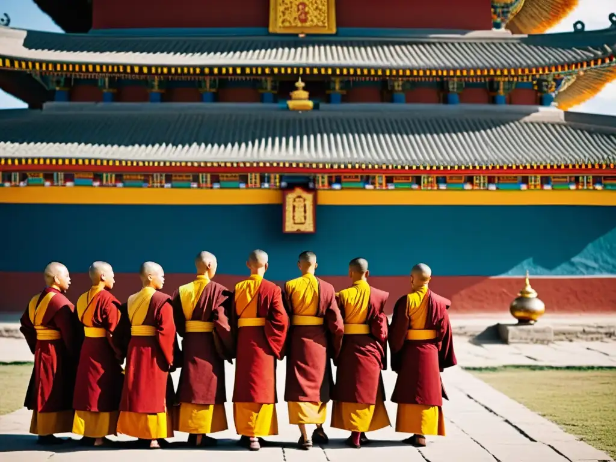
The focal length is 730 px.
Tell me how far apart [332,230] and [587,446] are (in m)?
8.89

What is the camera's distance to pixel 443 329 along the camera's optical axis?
264 inches

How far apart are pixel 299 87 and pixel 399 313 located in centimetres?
1006

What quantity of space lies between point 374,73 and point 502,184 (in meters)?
3.62

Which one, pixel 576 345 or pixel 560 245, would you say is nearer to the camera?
pixel 576 345

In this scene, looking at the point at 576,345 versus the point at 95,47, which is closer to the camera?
the point at 576,345

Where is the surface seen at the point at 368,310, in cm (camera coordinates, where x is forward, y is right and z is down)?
(672, 55, 73)

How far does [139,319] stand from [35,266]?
30.7 ft

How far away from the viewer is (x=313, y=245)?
588 inches

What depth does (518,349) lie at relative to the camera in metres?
12.3

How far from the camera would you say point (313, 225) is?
14.7m

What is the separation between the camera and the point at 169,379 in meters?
6.63

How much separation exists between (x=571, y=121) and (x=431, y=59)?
345cm

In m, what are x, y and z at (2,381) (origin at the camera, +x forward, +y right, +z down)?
(9.54, -3.98, 1.96)

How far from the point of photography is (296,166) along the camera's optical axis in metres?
14.3

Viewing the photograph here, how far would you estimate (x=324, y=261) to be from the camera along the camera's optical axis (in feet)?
49.0

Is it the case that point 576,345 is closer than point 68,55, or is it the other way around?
point 576,345

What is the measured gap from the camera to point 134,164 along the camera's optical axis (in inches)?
559

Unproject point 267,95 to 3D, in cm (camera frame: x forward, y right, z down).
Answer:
(1662, -92, -307)

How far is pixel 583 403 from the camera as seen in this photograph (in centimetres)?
842

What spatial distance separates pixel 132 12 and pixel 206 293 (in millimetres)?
13075

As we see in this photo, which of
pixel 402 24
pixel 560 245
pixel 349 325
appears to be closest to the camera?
pixel 349 325

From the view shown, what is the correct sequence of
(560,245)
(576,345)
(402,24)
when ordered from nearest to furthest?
(576,345) → (560,245) → (402,24)
